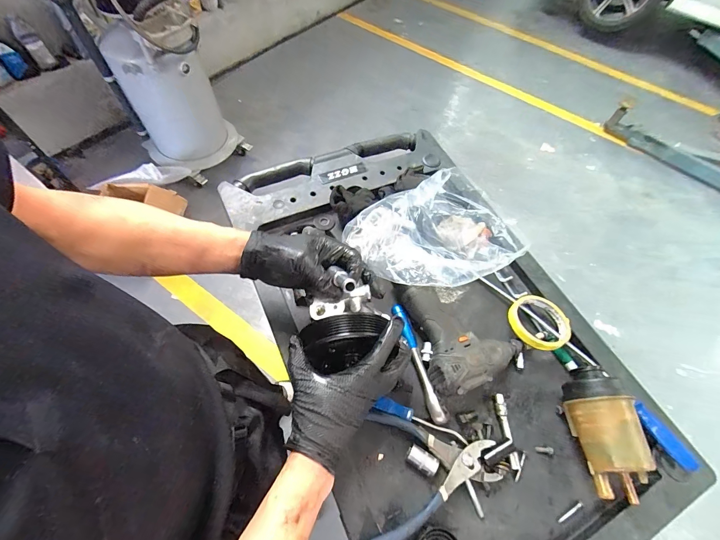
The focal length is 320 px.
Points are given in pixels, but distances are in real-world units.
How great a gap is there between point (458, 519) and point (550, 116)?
2.67 m

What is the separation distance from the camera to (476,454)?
42.1 centimetres

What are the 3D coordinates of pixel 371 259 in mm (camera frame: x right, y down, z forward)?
(18, -17, 502)

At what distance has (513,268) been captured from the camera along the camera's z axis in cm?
58.5

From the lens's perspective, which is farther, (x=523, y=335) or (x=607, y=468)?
(x=523, y=335)

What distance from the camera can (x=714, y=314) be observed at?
1653 mm

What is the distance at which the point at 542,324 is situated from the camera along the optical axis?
0.53 metres

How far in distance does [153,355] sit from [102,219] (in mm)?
204

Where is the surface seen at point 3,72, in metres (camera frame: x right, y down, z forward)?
(-1.761, -0.976, 1.606)

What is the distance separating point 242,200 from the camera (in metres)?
0.59

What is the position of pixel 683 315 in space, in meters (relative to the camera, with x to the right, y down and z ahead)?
(1.629, 0.230, 1.639)

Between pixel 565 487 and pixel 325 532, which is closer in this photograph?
pixel 565 487

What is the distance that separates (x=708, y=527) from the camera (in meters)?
1.21

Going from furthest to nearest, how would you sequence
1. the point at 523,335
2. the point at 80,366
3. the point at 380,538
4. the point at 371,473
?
the point at 523,335
the point at 371,473
the point at 380,538
the point at 80,366

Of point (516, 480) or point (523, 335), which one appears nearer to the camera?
point (516, 480)

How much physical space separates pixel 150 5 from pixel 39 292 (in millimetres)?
1631

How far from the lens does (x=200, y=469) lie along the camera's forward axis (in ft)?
0.90

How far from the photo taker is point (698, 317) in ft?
5.36

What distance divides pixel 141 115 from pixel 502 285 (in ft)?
5.90

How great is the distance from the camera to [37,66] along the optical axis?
63.76 inches

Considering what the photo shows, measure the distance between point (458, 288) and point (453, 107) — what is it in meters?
2.26

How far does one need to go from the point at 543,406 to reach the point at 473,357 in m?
0.14

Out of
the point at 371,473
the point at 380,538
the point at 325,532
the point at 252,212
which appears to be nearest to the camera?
the point at 380,538
